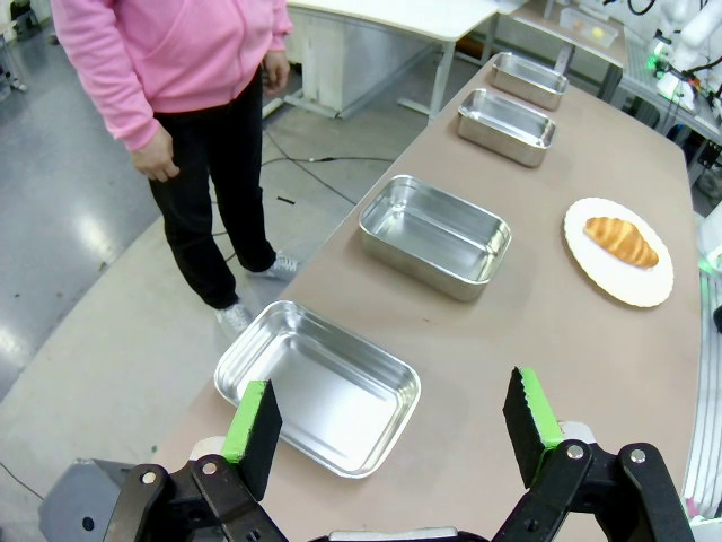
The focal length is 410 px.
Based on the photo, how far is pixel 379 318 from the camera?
1.629 ft

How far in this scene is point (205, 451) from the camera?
0.336ft

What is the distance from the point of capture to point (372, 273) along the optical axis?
1.749 feet

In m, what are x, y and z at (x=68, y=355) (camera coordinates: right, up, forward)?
(-1.151, -0.242, 1.250)

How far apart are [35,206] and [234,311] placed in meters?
1.51

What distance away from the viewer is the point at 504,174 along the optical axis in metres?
0.67

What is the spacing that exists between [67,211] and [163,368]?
1.14 metres

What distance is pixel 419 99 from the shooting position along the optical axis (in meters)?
2.44

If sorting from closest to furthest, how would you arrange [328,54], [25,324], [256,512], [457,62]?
[256,512], [25,324], [328,54], [457,62]

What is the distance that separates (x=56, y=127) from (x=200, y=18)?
2.60 meters

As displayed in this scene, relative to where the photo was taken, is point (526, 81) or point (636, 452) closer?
point (636, 452)

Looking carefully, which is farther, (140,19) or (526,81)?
(526,81)

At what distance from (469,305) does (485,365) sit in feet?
0.28

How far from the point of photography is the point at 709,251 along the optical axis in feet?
2.58

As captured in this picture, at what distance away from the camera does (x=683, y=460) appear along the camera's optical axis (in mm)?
400

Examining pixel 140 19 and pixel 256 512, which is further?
pixel 140 19

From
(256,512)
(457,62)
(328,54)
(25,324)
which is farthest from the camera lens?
(457,62)

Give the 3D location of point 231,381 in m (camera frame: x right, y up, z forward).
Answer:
(-0.147, -0.095, 0.411)

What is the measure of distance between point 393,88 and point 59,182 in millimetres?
2179

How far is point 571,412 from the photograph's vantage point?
17.36 inches

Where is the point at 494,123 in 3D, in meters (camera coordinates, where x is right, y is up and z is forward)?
(0.260, 0.348, 0.770)

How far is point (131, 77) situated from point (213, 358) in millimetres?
1001

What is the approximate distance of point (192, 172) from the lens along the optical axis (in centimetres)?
81.9
